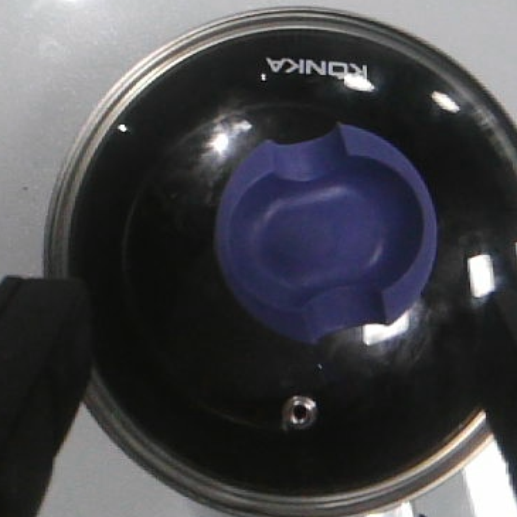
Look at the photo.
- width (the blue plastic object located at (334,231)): 6 centimeters
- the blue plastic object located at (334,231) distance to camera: 19 centimeters
